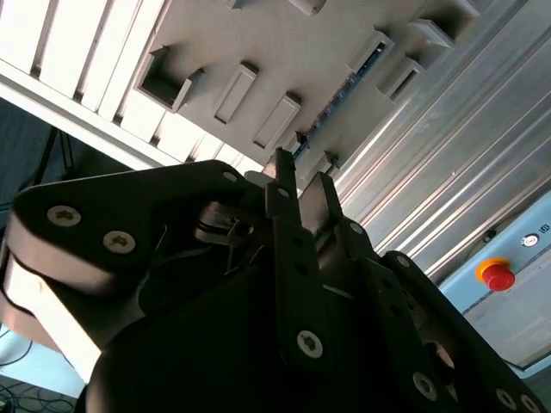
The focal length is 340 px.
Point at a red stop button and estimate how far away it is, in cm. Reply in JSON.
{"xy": [497, 274], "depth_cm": 35.9}
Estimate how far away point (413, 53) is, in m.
0.292
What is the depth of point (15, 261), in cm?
7.3
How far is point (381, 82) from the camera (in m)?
0.302
